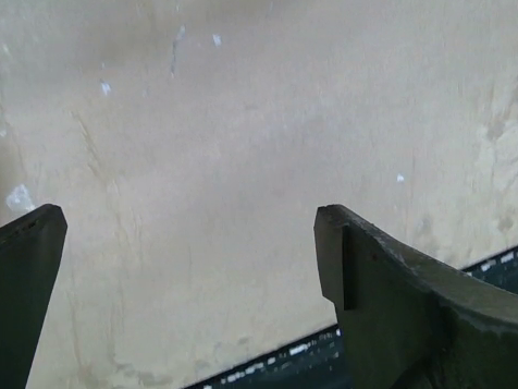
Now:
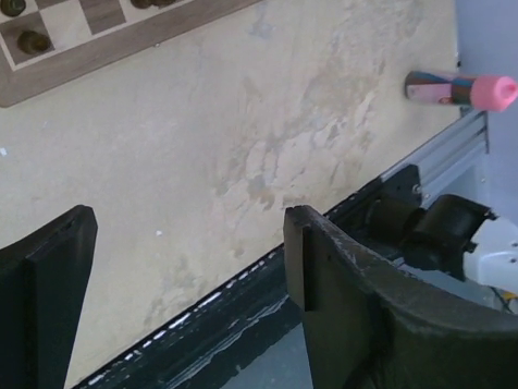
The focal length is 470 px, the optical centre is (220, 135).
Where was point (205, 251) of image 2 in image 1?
[458, 213]
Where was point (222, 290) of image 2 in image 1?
[474, 271]
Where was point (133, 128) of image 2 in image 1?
[384, 25]
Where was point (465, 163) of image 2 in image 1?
out of view
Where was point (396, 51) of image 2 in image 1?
out of view
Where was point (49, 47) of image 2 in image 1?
out of view
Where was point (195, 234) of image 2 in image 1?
[448, 189]
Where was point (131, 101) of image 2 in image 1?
out of view
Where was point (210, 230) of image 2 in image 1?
[470, 186]
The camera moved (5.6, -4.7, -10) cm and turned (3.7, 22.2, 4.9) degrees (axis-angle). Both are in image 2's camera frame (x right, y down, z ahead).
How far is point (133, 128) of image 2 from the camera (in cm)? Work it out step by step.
In image 1: (384, 25)
Lens distortion: small
Corrected for the turn = (384, 25) rotated by (-3.7, -22.2, -4.9) degrees = (187, 57)
Shift in y = 57 - 128 = -71 px
Pixels from centre = 57 - 135 = -78 px
Depth = (focal length · move down - pixels from centre · move ahead) / shift = (470 · (-4.7) - (-78) · (-10)) / (-71) = (-2209 - 780) / (-71) = -2989 / (-71) = 42.1 cm
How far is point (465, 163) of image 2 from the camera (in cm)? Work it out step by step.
In image 1: out of view, so can't triangulate
Depth ≈ 75.4 cm
